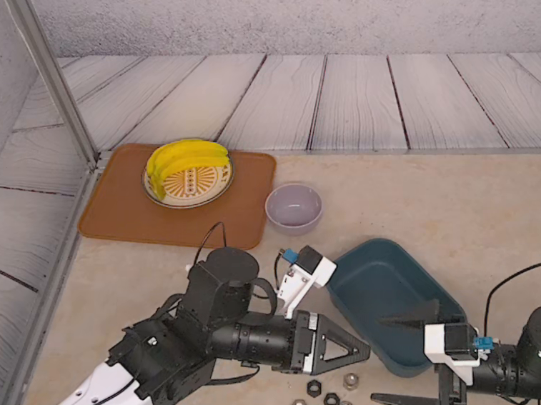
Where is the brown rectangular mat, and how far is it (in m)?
(119, 202), 1.138 m
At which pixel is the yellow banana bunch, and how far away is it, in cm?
(170, 156), 115.1 cm
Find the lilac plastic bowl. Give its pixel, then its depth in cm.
(293, 208), 109.3 cm
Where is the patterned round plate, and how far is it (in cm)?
(195, 188), 115.9 cm
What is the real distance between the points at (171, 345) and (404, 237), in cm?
63.6
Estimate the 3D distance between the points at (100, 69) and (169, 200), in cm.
30.0
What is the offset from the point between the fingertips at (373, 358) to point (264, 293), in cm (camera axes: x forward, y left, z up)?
-7.8, 11.9, 9.1
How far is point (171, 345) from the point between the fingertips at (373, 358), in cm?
23.2
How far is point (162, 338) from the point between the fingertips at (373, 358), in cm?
24.1
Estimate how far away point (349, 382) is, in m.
0.887
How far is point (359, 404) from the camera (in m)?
0.870
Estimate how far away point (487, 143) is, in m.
1.264
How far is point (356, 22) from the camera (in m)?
1.025
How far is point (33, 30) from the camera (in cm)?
100.4
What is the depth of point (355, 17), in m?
1.019
